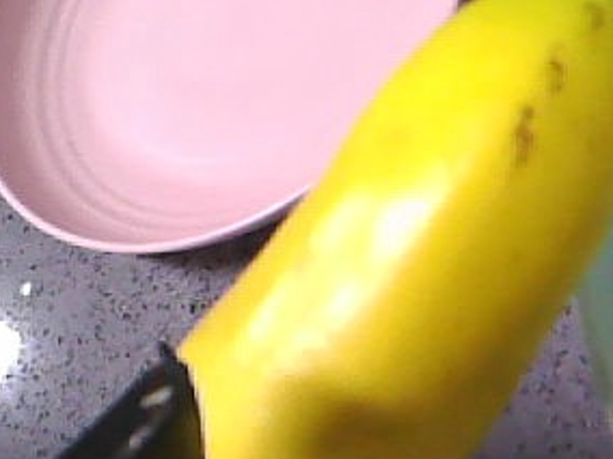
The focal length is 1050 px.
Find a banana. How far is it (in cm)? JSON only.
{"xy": [359, 363], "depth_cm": 12.9}
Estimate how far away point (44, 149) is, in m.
0.370
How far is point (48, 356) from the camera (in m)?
0.342
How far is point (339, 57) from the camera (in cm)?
34.4
